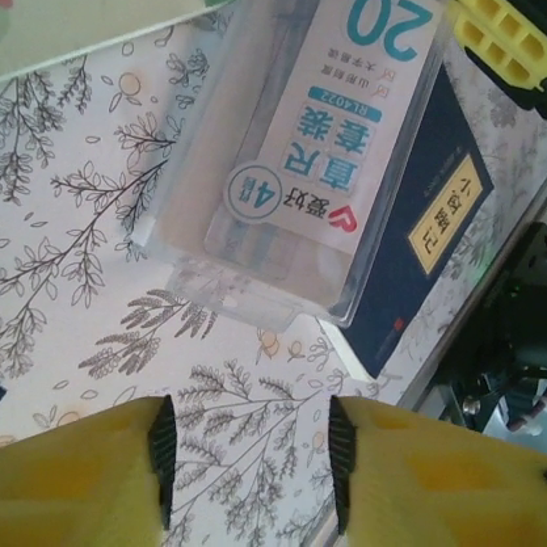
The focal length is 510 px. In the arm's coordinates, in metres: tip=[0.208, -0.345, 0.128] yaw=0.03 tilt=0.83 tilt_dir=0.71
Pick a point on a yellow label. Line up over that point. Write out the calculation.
Yellow label: at (423, 234)
Going straight down, the gripper lands at: (43, 341)
Gap right in the image ~ 0.224 m
Gap up in the image ~ 0.039 m
Image right, in the arm's axes = (cos(yaw), sin(yaw)) = (cos(0.03), sin(0.03)) = (1.000, 0.030)
Image up, in the arm's axes = (-sin(yaw), cos(yaw)) = (-0.030, 1.000)
Move = gap right * image right + gap up * image up = 0.224 * (1.000, 0.030) + 0.039 * (-0.030, 1.000) = (0.223, 0.046) m
Goal = tip + move = (0.208, -0.345) + (0.223, 0.046) = (0.431, -0.299) m
Length of the move = sqrt(0.223**2 + 0.046**2) = 0.228 m
Lined up before moving (within 0.02 m)? 0.228 >= 0.02, so no
